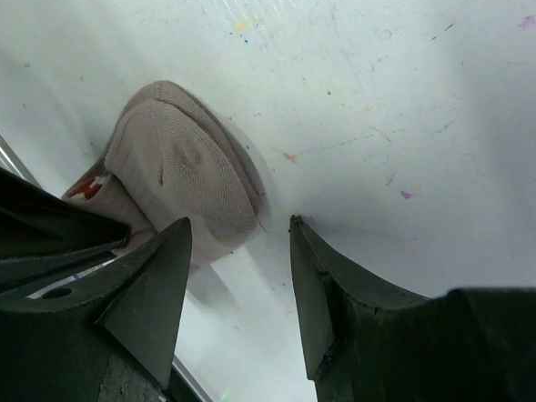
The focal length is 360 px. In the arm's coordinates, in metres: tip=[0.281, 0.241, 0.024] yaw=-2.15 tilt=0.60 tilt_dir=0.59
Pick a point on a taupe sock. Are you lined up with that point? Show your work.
Taupe sock: at (170, 156)
Going straight down, the gripper lands at: (247, 217)
Error right in the image ≈ -0.037 m
Error up in the image ≈ 0.020 m
Image right, in the arm's axes = (cos(yaw), sin(yaw)) = (cos(-2.15), sin(-2.15)) = (-0.547, -0.837)
Image up, in the arm's axes = (-sin(yaw), cos(yaw)) = (0.837, -0.547)
Move = error right × image right + error up × image up = -0.037 × (-0.547, -0.837) + 0.020 × (0.837, -0.547) = (0.037, 0.020) m
New position = tip + move = (0.281, 0.241) + (0.037, 0.020) = (0.318, 0.261) m
Distance to move = √(0.037² + 0.020²) = 0.042 m
Lined up (within 0.02 m)? 0.042 ≥ 0.02, so no
